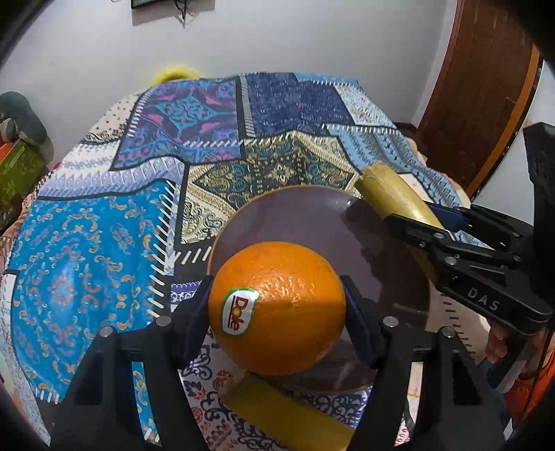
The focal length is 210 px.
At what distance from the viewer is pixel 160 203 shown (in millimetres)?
192

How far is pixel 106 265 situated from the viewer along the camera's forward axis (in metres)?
0.15

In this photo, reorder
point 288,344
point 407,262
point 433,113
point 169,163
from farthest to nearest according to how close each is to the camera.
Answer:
point 433,113 → point 169,163 → point 407,262 → point 288,344

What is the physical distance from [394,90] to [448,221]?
181.5cm

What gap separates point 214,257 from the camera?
16.1cm

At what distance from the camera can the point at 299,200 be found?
212 mm

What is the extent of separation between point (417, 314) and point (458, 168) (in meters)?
1.98

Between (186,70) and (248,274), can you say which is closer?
(248,274)

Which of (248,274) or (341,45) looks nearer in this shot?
(248,274)

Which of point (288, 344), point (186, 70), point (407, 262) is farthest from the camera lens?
point (186, 70)

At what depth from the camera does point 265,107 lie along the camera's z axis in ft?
1.14

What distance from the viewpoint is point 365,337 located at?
0.223 ft

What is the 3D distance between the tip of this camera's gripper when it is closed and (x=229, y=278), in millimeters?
50

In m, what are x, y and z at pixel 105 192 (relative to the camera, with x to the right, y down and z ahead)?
(-0.213, -0.039, 0.197)

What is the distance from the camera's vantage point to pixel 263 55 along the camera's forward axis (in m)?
0.90

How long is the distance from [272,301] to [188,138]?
284mm

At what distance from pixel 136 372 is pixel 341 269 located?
195 mm

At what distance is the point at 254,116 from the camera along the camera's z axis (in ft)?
1.08

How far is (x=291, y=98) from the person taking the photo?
1.182ft

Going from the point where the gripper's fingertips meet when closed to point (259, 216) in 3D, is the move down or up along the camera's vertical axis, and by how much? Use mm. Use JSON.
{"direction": "up", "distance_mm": 42}

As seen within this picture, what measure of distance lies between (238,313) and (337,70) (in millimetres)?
1500

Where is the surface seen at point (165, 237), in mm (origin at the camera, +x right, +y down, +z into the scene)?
(-104, 13, 178)

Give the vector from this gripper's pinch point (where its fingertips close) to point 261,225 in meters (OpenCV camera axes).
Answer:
(-0.015, -0.033, 0.061)

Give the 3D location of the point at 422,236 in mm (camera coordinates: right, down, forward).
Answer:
(94, 8, 117)

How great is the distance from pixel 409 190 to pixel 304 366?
14.2cm

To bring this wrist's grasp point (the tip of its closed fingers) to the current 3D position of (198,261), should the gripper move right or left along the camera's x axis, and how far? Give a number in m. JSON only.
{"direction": "left", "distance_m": 0.069}
